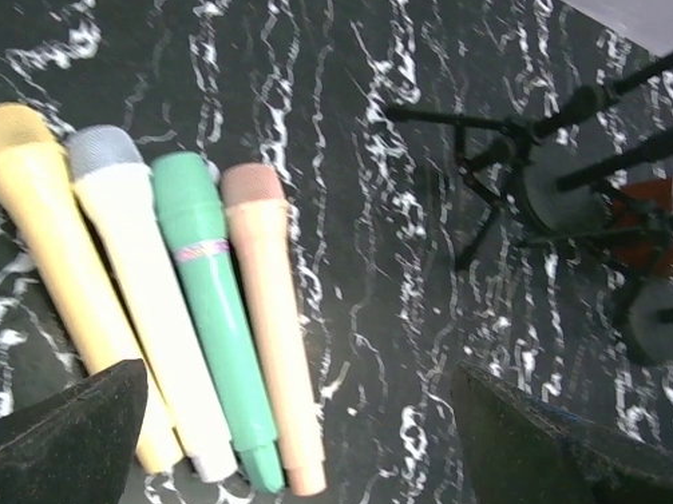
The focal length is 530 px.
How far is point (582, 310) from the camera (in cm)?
56.3
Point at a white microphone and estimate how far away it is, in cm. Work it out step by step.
Position in the image: (110, 175)
Opposite edges: (95, 125), (202, 478)
Apparent size = sqrt((202 - 95)^2 + (478 - 125)^2) = 369 px
Physical size: about 23.0 cm
Distance = focal length * physical size / apparent size = 530 * 23.0 / 369 = 33.0 cm
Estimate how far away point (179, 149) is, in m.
0.383
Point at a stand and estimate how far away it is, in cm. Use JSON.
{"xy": [550, 186], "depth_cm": 54.2}
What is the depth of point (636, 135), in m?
0.665
